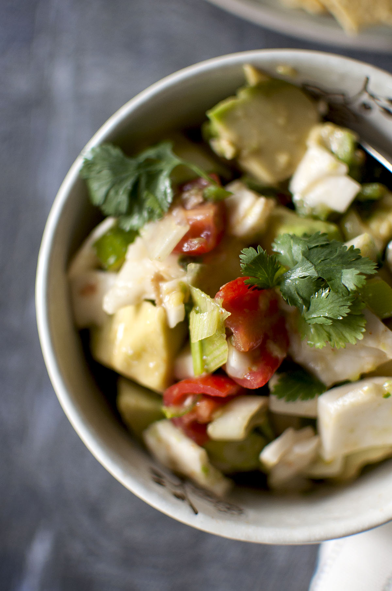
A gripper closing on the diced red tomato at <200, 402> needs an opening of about 1.3 centimeters.
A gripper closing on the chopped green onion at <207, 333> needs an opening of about 0.9 centimeters.
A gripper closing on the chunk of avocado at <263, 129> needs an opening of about 2.8 centimeters.
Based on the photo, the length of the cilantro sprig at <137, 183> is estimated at 4.1 centimeters.
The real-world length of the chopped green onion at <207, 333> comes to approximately 2.1 centimeters.
